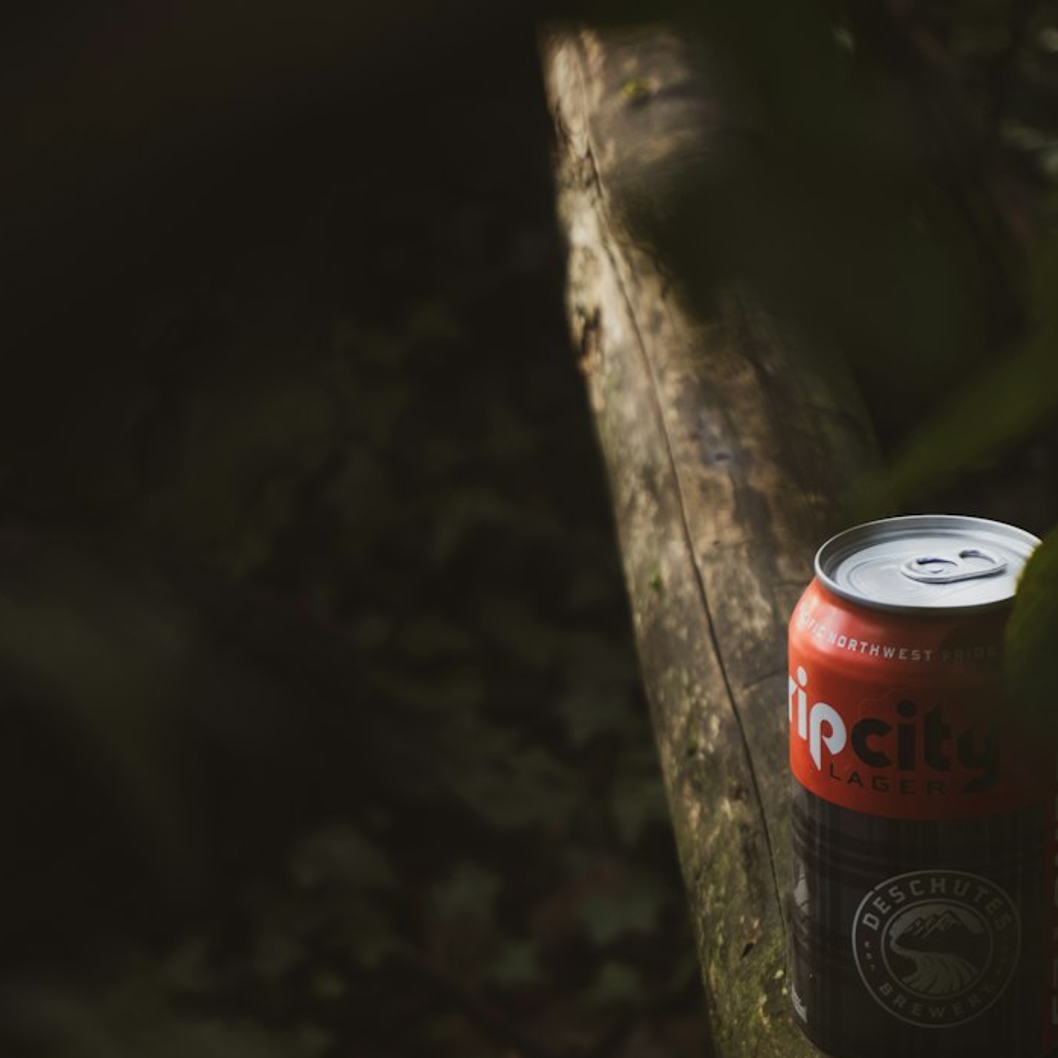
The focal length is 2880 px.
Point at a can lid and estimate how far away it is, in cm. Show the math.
Location: (924, 564)
Opposite edges: (815, 566), (1025, 560)
Size in the image = √((1025 − 815)² + (566 − 560)²) = 210 px
Real size ≈ 4.8 cm
Distance = focal length × real size / size in the image = 2880 × 4.8 / 210 = 65.8 cm
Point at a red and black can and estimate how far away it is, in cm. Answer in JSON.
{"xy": [924, 807], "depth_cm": 64.1}
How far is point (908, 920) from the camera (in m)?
0.642
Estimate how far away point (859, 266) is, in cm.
32.0
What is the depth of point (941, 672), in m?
0.631
